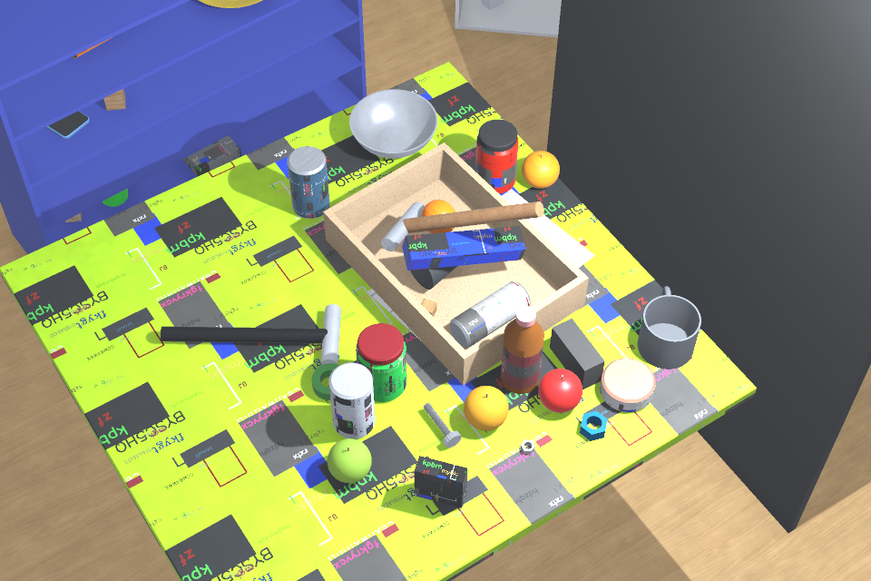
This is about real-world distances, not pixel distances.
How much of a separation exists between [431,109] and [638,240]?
0.632 m

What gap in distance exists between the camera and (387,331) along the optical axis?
212.2cm

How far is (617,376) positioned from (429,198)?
49.7 centimetres

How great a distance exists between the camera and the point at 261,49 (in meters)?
3.168

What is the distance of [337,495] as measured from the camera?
6.836 feet

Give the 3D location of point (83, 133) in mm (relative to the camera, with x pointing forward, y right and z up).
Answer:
(3007, -770, 342)

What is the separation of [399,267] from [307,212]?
19.5 cm

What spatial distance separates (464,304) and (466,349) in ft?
0.295

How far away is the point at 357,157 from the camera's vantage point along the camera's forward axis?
2.498 m

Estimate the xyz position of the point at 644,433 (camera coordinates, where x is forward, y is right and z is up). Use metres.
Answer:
(2.150, 0.327, -0.223)

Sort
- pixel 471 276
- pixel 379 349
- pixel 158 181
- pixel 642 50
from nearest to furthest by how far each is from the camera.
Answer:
pixel 379 349, pixel 471 276, pixel 642 50, pixel 158 181

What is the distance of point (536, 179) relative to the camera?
2.415 metres

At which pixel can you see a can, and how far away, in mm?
(352, 400), 2050 mm

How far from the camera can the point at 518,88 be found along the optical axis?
12.177ft

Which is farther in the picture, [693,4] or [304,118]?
[304,118]

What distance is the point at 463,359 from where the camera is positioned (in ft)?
7.046

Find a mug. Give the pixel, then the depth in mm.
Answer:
(669,330), 2264 mm

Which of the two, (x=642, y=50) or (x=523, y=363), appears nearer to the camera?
(x=523, y=363)

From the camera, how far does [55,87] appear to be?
9.488 ft
